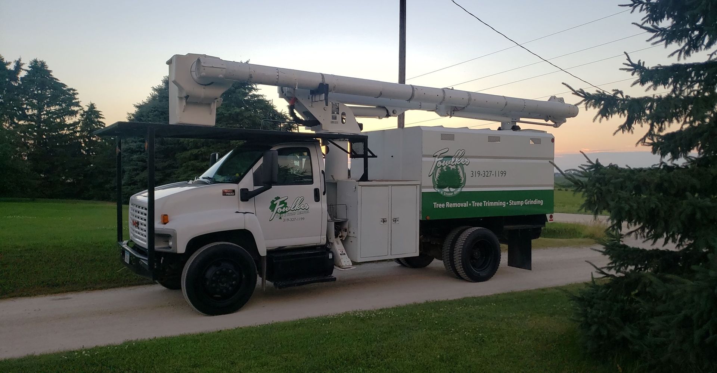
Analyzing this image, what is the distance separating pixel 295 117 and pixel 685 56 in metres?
6.19

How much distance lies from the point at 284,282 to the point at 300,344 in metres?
2.79

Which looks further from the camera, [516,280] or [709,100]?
[516,280]

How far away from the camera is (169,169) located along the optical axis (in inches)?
1403

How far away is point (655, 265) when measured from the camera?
474cm

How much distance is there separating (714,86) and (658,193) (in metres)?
1.07

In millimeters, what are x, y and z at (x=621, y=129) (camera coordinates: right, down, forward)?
(2415, -519, 4746)

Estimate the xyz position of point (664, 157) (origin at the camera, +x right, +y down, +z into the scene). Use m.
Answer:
(2.77, -0.27, 4.68)

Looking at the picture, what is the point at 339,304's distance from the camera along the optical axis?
8078 mm

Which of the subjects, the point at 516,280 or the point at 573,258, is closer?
the point at 516,280

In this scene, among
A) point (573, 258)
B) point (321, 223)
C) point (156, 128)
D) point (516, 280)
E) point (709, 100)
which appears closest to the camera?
point (709, 100)

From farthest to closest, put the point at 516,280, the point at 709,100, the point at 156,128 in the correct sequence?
the point at 516,280, the point at 156,128, the point at 709,100

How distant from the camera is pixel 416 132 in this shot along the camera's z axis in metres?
9.46

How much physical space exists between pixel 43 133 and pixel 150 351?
48.5m

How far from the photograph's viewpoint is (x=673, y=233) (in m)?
4.38

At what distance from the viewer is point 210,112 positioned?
7.96 metres

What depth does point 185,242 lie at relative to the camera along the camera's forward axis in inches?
282

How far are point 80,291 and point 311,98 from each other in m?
5.03

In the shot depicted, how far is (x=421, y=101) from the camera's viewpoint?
32.9 ft

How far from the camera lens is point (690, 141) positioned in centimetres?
449

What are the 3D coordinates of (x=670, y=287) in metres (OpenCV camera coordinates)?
(2.26, 0.73, 3.75)

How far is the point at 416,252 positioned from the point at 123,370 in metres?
5.81

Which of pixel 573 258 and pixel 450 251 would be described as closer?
pixel 450 251
